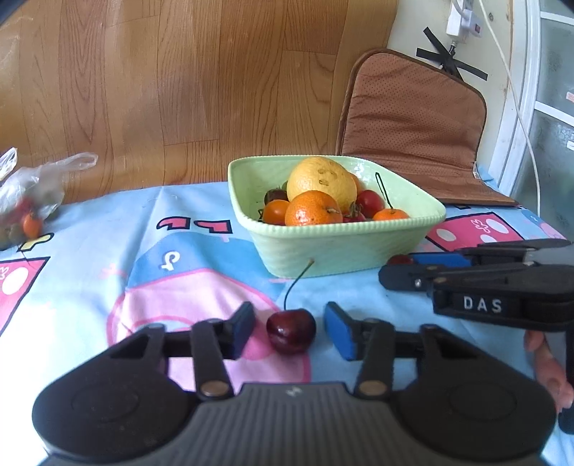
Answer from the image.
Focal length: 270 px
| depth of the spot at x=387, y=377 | 0.062 metres. |
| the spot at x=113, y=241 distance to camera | 0.221 metres. |
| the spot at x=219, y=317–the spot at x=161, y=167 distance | 0.304 metres. |
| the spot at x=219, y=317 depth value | 0.163 metres. |
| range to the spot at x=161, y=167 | 0.364 metres. |
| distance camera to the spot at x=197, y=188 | 0.337 metres. |
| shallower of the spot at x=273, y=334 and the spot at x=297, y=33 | The spot at x=273, y=334. |
